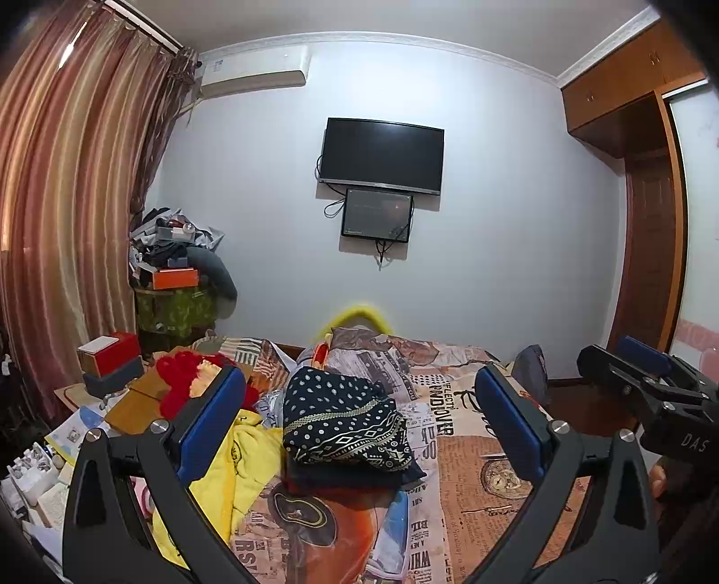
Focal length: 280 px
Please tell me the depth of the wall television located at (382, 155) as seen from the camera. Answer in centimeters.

Roughly 149.0 cm

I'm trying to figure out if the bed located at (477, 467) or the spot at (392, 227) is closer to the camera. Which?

The bed located at (477, 467)

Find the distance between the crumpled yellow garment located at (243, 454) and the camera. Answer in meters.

Roughly 0.423 m

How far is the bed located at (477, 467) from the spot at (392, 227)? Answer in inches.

Roughly 52.7 in

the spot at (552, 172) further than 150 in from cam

Nope

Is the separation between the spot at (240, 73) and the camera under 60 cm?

Nope

